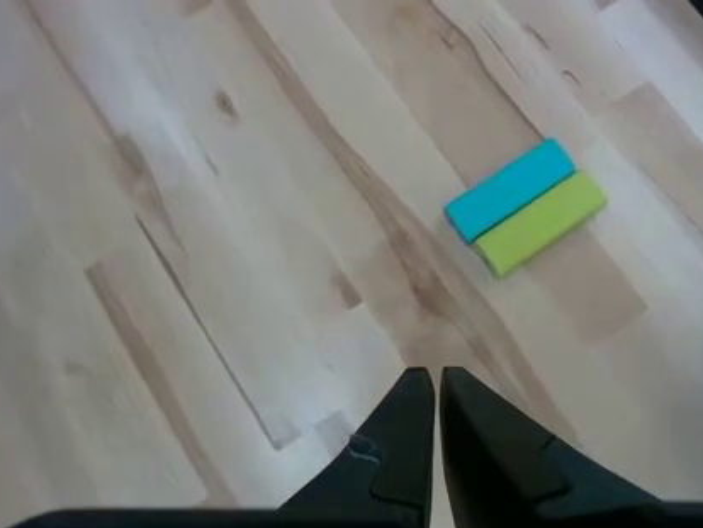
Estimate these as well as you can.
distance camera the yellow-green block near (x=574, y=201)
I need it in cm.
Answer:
31.0 centimeters from the camera.
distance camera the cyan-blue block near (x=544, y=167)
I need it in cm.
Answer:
31.4 centimeters from the camera.
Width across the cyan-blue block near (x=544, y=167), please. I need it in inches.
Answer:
About 1.0 inches across.
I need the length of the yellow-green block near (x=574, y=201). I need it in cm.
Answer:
I'd put the yellow-green block near (x=574, y=201) at 7.7 centimeters.
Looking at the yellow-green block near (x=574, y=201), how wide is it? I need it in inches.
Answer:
Probably around 1.0 inches.
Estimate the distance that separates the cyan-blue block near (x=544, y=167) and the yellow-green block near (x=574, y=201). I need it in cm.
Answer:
~2.6 centimeters
